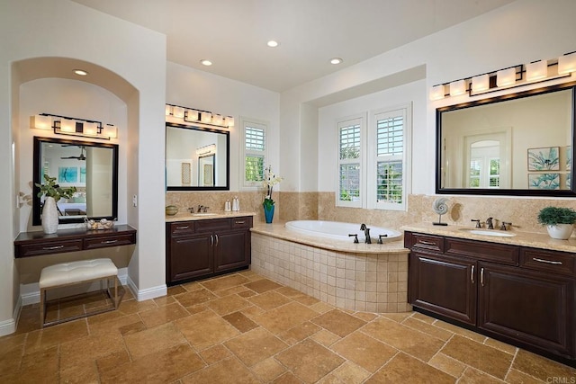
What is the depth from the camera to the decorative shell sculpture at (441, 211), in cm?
317.8
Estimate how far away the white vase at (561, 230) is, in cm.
233.2
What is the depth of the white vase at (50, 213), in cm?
302.0
